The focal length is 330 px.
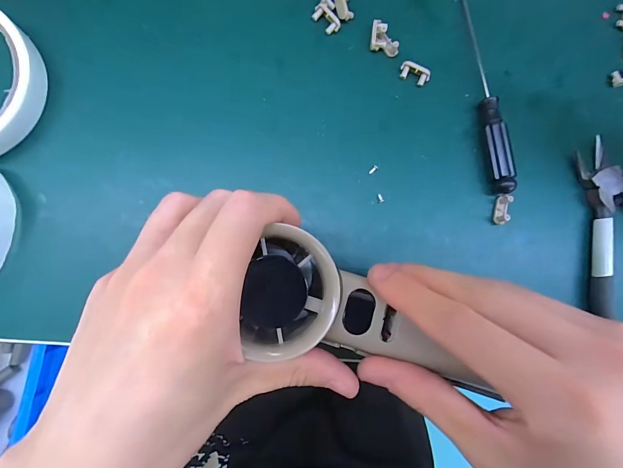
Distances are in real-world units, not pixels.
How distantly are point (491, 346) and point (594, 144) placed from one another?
0.622 ft

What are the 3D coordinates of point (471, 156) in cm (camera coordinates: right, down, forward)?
(10.3, -5.0, 21.4)

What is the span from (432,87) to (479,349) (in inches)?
6.56

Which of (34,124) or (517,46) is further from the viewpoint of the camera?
(517,46)

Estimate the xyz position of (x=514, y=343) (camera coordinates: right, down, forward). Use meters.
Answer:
(0.071, 0.038, 0.117)

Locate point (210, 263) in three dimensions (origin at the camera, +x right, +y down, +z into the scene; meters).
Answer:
(-0.037, 0.011, 0.121)

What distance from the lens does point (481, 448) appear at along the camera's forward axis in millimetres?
130

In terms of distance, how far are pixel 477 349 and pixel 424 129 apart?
14.3cm

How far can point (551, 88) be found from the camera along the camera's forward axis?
0.23m

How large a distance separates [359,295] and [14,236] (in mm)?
186

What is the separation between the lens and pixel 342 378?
0.493 ft

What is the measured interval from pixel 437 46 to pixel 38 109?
241 millimetres

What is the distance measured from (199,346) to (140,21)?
198 mm

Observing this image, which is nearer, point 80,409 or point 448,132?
point 80,409

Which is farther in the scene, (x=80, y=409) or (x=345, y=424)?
(x=345, y=424)

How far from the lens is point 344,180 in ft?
0.68

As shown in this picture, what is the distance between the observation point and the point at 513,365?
0.363 feet

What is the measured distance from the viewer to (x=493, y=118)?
0.682 feet

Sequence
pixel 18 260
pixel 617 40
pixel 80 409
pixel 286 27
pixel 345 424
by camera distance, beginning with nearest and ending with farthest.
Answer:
pixel 80 409 → pixel 18 260 → pixel 286 27 → pixel 617 40 → pixel 345 424

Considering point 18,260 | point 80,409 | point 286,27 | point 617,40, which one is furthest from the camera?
point 617,40

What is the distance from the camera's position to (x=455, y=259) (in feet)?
0.67

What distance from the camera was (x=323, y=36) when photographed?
8.31 inches

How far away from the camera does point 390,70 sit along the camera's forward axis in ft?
0.70
